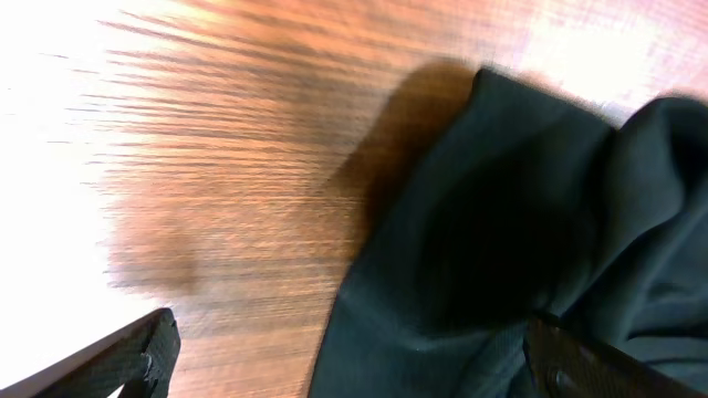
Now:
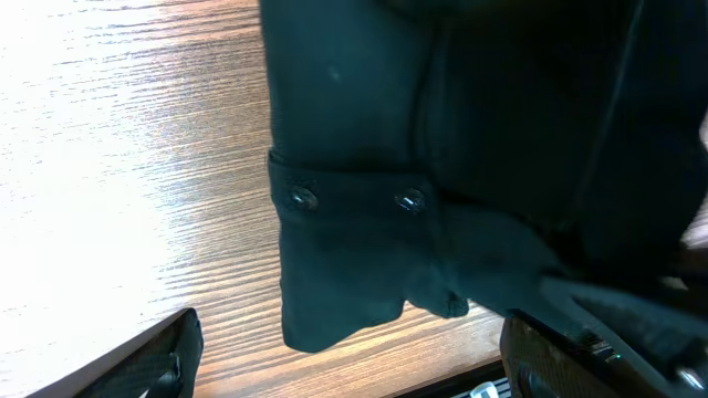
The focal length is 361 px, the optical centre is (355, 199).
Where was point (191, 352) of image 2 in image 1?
on the gripper
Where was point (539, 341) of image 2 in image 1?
on the gripper
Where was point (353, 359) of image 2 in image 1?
out of view
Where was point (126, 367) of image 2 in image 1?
on the gripper
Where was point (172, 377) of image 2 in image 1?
on the gripper
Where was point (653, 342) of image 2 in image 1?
out of view
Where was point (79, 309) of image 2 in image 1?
out of view
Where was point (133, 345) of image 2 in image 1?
on the gripper
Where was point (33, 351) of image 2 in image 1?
out of view
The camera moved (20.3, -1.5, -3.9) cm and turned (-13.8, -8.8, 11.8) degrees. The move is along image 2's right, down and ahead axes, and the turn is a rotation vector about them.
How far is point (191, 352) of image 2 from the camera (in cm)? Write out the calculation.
Match in image 1: it moves with the camera, so can't triangulate
Depth by eye ≈ 9.1 cm
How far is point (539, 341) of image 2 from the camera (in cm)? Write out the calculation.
Match in image 1: it moves with the camera, so can't triangulate
Depth by eye ≈ 7.7 cm
